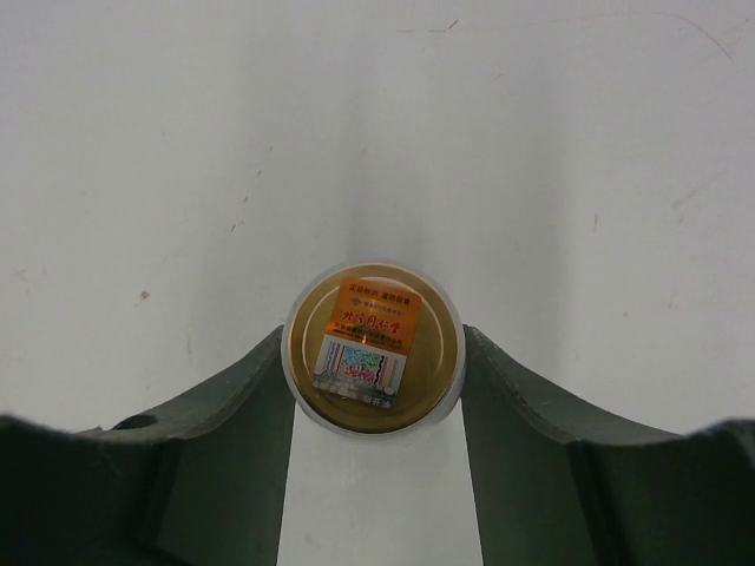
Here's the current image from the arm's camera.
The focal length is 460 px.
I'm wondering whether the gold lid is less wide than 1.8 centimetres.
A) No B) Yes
A
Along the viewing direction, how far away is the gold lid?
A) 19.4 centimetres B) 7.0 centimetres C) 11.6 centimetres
C
